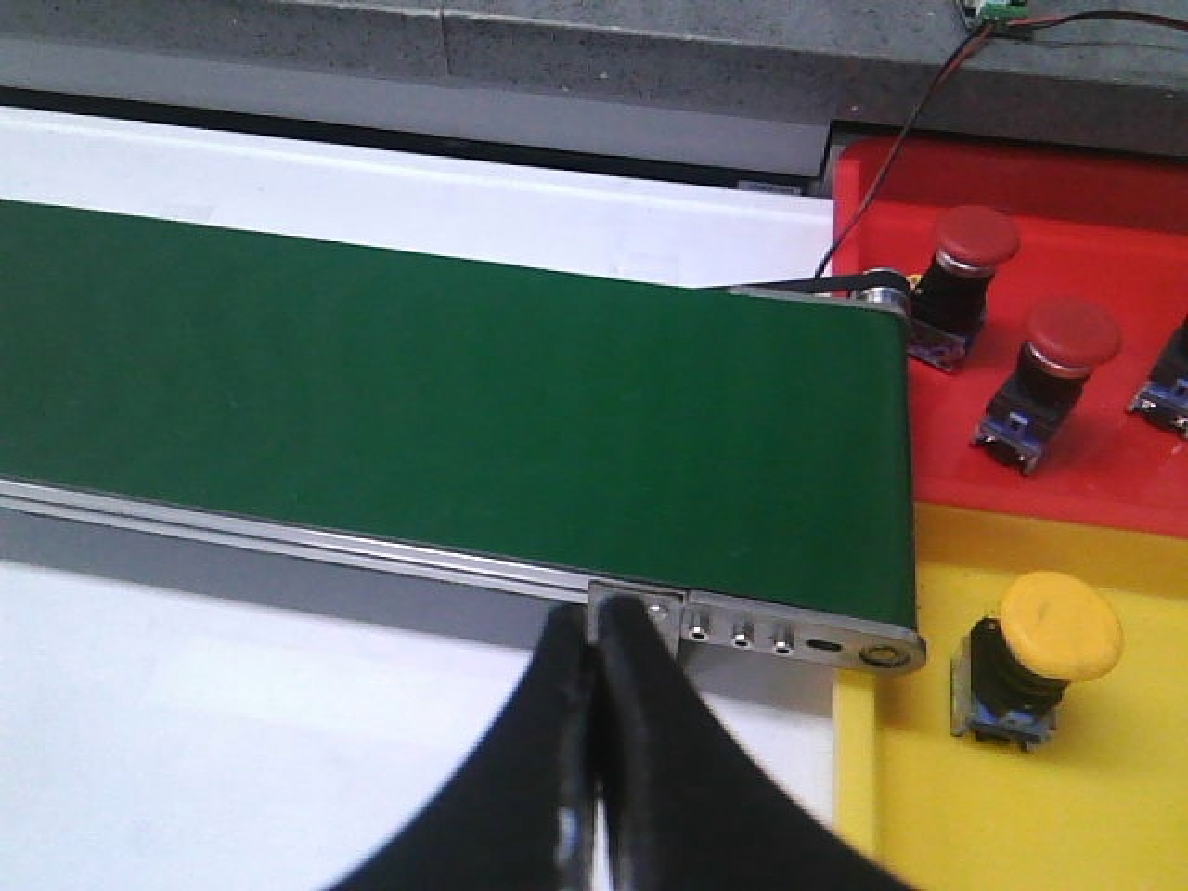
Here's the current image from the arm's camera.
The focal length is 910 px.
[request] From this view, does the yellow cap at pixel (1062, 630) appear wider than 2 cm?
[reply] Yep
[request] To put the yellow tray at pixel (1083, 812) at the red tray at pixel (1103, 221), which way in the frame must it move? Answer with up or down.
[reply] Up
[request] On the screen, which way vertically is the yellow tray at pixel (1083, 812) from the yellow cap at pixel (1062, 630)? Up or down?
[reply] Down
[request] Does the red tray at pixel (1103, 221) have to move farther from or closer to the camera to get to the yellow tray at pixel (1083, 812)?
[reply] Closer
